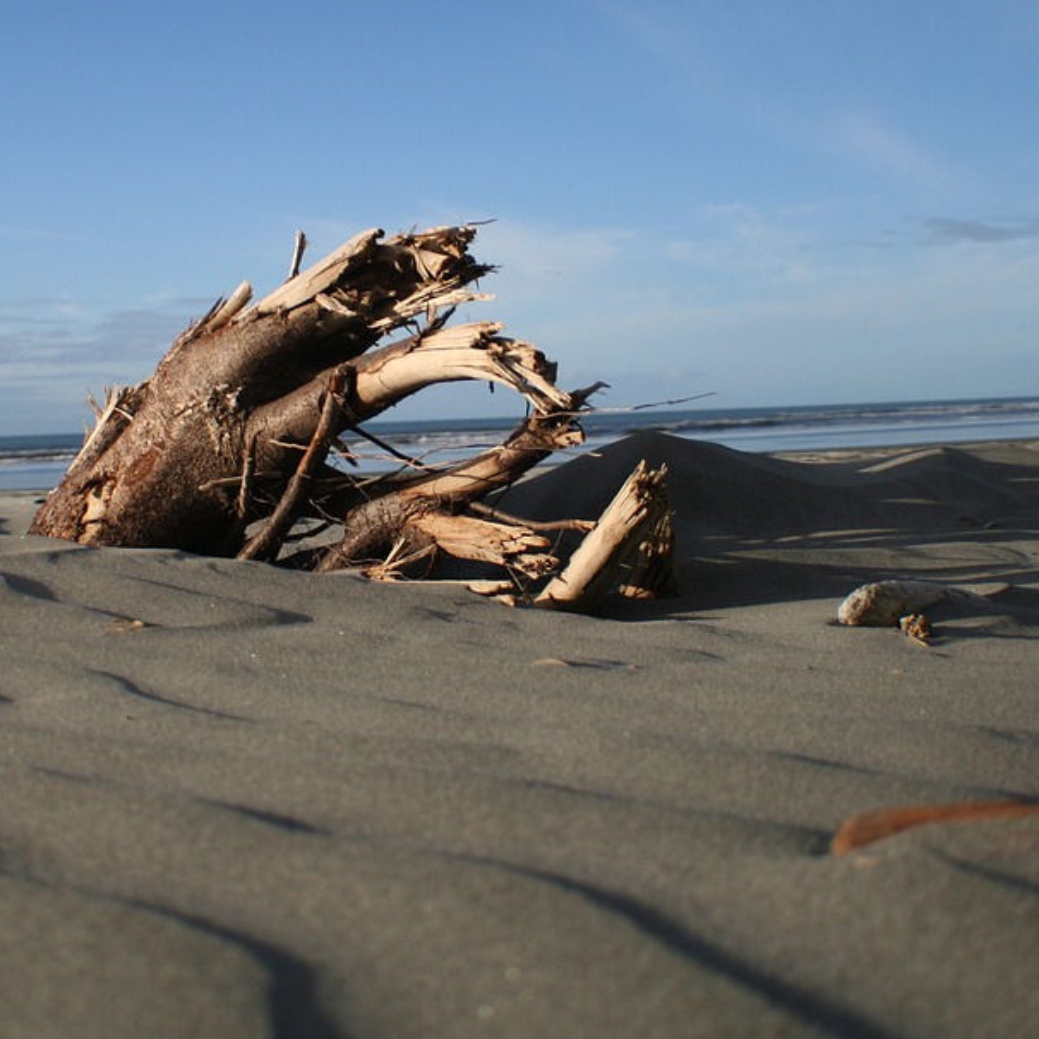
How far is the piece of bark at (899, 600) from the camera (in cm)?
372.5
